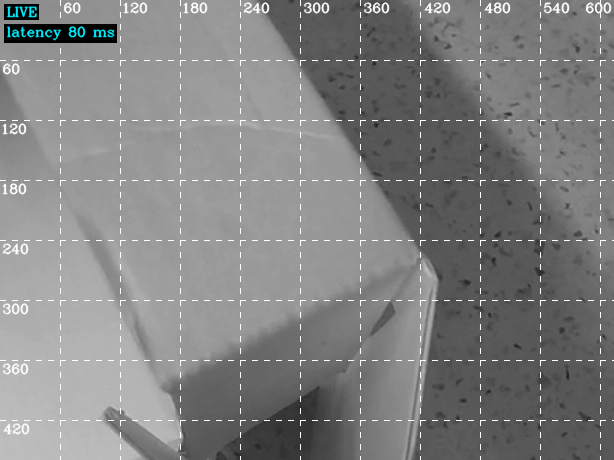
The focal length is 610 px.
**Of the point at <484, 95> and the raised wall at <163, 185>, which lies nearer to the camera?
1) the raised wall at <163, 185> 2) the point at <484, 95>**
1) the raised wall at <163, 185>

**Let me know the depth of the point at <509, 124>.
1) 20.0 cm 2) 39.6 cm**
1) 20.0 cm

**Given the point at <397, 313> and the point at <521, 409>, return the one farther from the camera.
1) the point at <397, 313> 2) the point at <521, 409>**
2) the point at <521, 409>

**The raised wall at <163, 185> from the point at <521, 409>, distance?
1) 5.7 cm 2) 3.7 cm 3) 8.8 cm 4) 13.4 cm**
4) 13.4 cm

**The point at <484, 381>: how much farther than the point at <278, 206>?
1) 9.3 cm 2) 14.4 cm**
1) 9.3 cm

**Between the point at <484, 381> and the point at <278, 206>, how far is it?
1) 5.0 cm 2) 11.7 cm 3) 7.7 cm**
2) 11.7 cm

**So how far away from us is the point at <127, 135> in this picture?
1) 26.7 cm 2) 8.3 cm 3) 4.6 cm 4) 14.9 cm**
2) 8.3 cm

